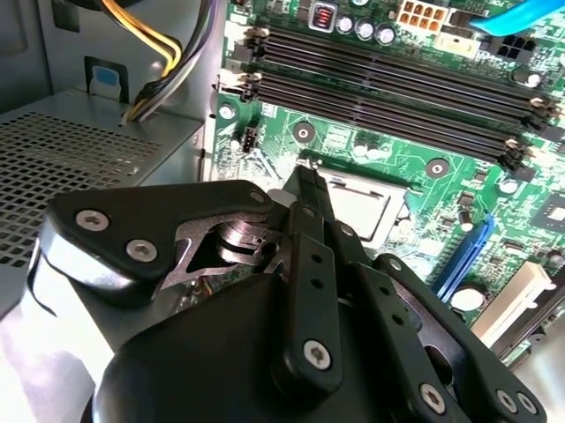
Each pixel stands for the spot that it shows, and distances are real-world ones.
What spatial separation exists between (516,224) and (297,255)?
0.553 ft

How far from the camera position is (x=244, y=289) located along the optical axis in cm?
8.2

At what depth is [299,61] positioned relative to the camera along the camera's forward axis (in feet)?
0.54

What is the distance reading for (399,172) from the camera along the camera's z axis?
0.634 feet

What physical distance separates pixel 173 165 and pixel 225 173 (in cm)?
4.3

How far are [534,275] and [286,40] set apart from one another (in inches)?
7.43

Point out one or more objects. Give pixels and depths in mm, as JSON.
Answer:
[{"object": "cpu", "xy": [369, 204], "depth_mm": 201}]

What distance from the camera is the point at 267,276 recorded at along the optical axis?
0.293 ft

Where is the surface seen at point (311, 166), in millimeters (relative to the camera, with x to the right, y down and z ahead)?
(17, -24, 197)

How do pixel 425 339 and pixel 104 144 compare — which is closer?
pixel 425 339

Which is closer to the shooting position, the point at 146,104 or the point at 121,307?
the point at 121,307

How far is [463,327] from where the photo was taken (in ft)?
0.33

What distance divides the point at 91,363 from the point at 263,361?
33 millimetres

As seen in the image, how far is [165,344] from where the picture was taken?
0.06 m

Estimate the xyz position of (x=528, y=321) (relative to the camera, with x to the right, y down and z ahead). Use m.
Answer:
(0.158, 0.072, 0.222)

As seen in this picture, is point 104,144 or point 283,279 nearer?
point 283,279

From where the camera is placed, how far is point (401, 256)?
22.4 cm

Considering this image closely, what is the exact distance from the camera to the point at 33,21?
18.7 centimetres
